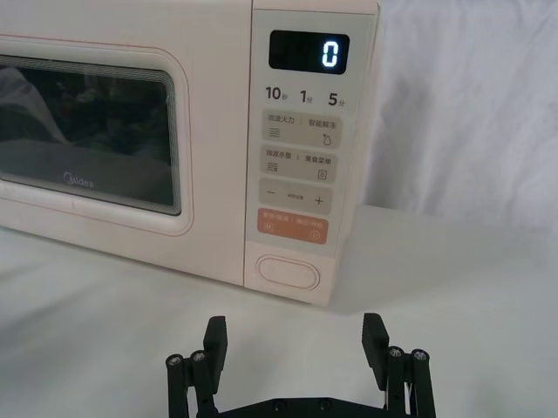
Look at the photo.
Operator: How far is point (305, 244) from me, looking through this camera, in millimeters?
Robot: around 285 mm
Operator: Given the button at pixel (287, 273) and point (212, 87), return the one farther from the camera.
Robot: the button at pixel (287, 273)
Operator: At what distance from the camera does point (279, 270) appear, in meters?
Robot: around 0.304 m
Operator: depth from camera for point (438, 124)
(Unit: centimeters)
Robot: around 55.4 cm
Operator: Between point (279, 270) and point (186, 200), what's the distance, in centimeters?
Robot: around 10.3 cm
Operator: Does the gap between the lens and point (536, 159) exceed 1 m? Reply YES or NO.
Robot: NO
